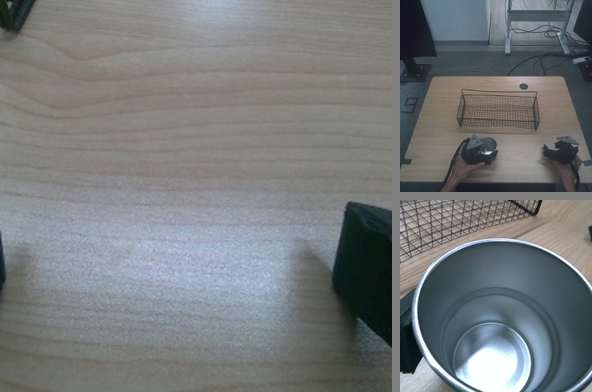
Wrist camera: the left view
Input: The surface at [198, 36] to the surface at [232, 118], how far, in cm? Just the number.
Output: 4.2
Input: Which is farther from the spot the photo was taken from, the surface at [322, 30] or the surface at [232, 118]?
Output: surface at [322, 30]
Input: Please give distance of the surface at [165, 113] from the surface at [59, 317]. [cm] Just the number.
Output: 7.6
